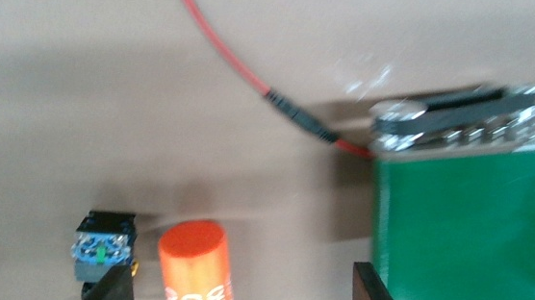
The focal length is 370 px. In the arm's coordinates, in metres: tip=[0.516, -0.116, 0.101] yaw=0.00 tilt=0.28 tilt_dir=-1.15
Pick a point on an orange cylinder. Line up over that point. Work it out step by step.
Orange cylinder: pixel (196, 287)
Going straight down, the gripper lands at: (235, 165)
Offset right in the image ≈ -0.031 m
Offset up in the image ≈ -0.067 m
Image right, in the arm's axes = (cos(yaw), sin(yaw)) = (cos(0.00), sin(0.00)) = (1.000, 0.000)
Image up, in the arm's axes = (-sin(yaw), cos(yaw)) = (0.000, 1.000)
Move = offset right · image right + offset up · image up = -0.031 · (1.000, 0.000) + (-0.067) · (0.000, 1.000) = (-0.031, -0.067) m
Goal = tip + move = (0.516, -0.116) + (-0.031, -0.067) = (0.485, -0.183) m
Distance to move = √((-0.031)² + (-0.067)²) = 0.074 m
Lined up before moving (within 0.02 m)? 0.074 ≥ 0.02, so no
